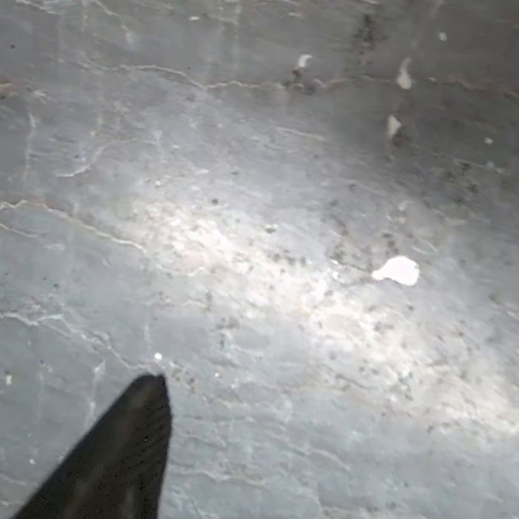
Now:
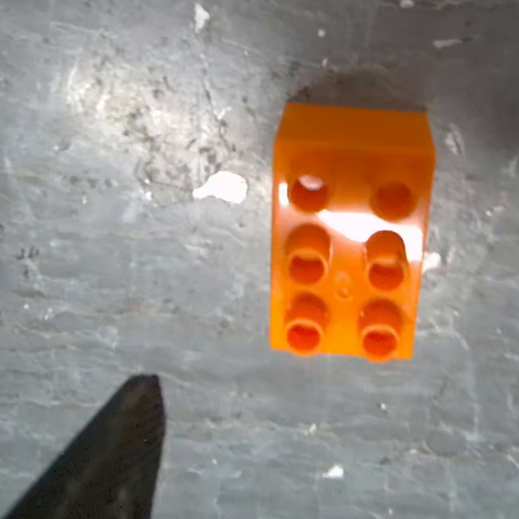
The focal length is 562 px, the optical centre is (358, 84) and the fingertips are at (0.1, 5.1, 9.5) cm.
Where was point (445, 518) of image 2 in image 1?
out of view
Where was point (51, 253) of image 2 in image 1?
[246, 324]
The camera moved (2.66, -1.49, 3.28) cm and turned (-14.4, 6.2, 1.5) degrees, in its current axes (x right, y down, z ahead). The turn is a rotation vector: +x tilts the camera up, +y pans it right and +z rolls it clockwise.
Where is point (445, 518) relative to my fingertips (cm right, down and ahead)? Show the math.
Match in image 1: out of view, so can't triangulate
Depth by eye ≈ 16.7 cm
Right of the camera ≈ 2.6 cm
Down from the camera ≈ 12.0 cm
From the fingertips = (right, down, depth) − fingertips = (2.6, 12.0, 16.7) − (0.1, 5.1, 9.5) = (2.5, 6.9, 7.2) cm
If I closed now, would that point be between the fingertips? no
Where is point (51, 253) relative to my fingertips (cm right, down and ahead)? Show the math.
Match in image 1: (246, 324)
Lens distortion: small
Without the rotation = (246, 324) rotated by (14.4, -6.2, -1.5) degrees = (196, 178)
Shift in x = 196 − 51 = 145 px
Pixels from centre = 196 − 358 = -162 px
Depth = (focal length × move right − pixels from centre × move ahead) / shift = (562 × 2.66 − (-162) × 3.28) / 145 = (1494.92 − (-531.36)) / 145 = 2026.28 / 145 = 14.0 cm
Right of the camera ≈ -7.7 cm
Down from the camera ≈ 3.9 cm
From the fingertips = (right, down, depth) − fingertips = (-7.7, 3.9, 14.0) − (0.1, 5.1, 9.5) = (-7.8, -1.2, 4.5) cm
If I closed now, would that point be between the fingertips? no
